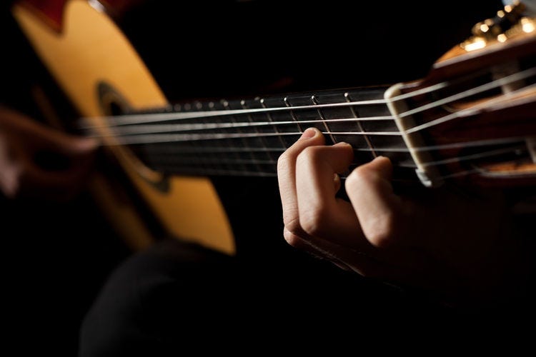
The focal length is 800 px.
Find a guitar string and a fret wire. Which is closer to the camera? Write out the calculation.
Guitar string: at (381, 151), depth ~ 47.1 cm
Fret wire: at (240, 131), depth ~ 57.4 cm
Depths: 47.1 < 57.4
Closer to the camera: guitar string
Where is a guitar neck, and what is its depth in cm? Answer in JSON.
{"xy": [260, 132], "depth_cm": 54.8}
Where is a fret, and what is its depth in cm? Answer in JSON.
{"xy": [261, 140], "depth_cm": 55.6}
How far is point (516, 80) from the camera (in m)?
0.417
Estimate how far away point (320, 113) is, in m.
0.486
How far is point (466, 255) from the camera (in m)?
0.519
